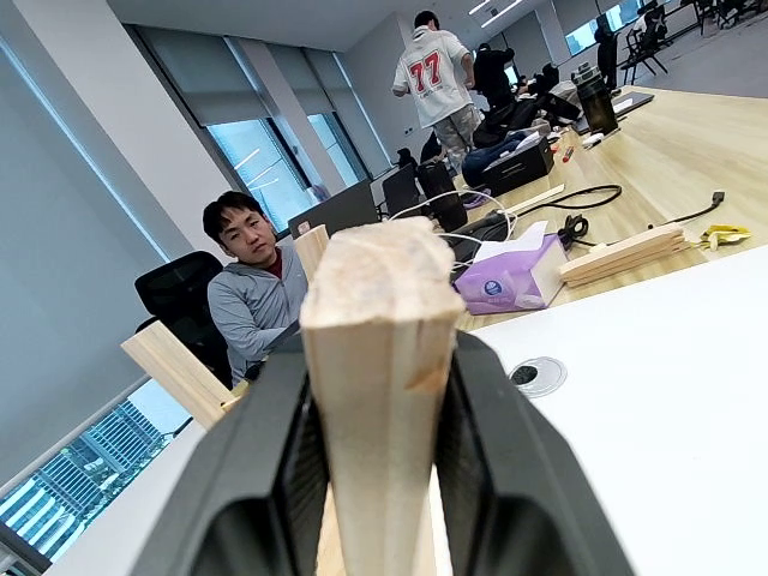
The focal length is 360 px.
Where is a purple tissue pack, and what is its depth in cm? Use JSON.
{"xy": [513, 281], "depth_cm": 47.5}
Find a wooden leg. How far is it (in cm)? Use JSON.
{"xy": [382, 309], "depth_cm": 6.2}
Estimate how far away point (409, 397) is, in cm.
6.8
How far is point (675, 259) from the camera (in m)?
0.417
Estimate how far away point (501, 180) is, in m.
1.153
